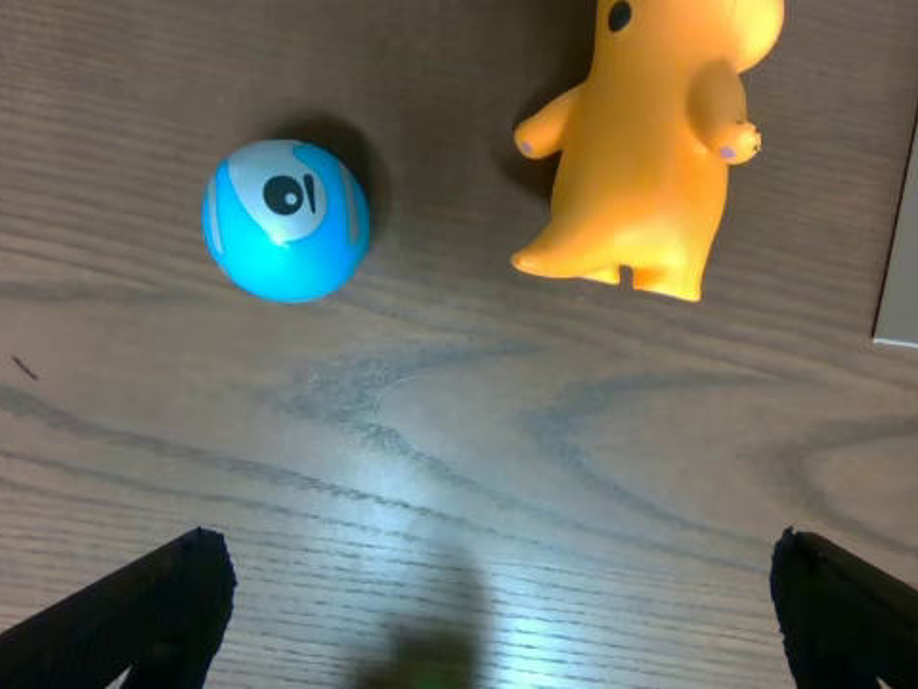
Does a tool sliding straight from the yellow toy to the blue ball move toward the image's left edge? Yes
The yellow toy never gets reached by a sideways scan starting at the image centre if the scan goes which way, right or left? Left
